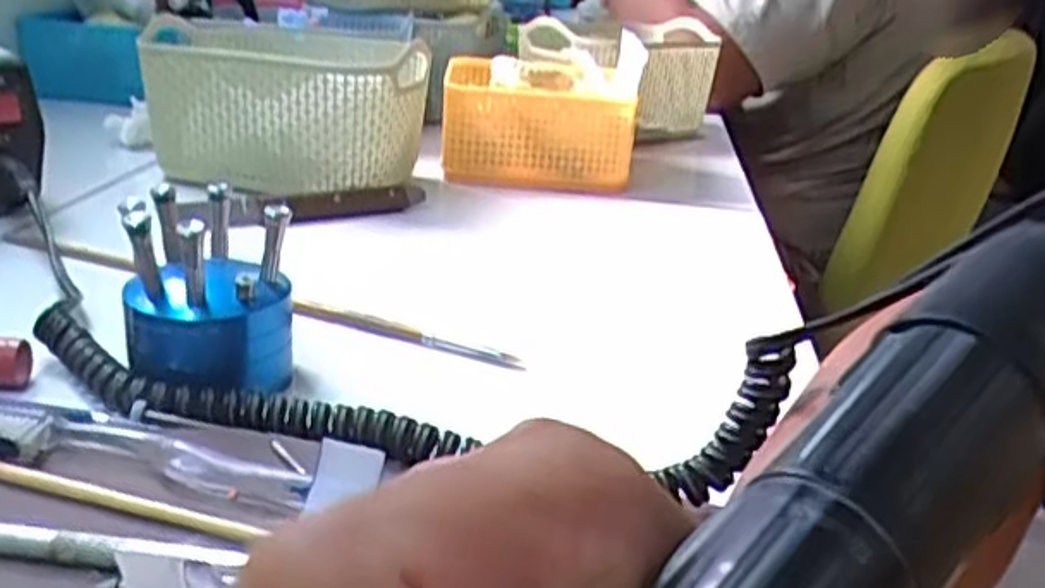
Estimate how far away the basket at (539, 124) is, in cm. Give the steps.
Endpoints: (442, 118), (634, 133)
Real span ≈ 13.8 cm
Span in the image = √((634 - 442)² + (133 - 118)²) = 193 px
Focal length ≈ 1010 px
Depth = focal length · real span / span in the image = 1010 · 13.8 / 193 = 72.2 cm
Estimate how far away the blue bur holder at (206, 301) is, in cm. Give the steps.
Endpoints: (210, 184), (210, 387)
Real span ≈ 7.3 cm
Span in the image = 387 - 184 = 203 px
Depth = focal length · real span / span in the image = 1010 · 7.3 / 203 = 36.3 cm
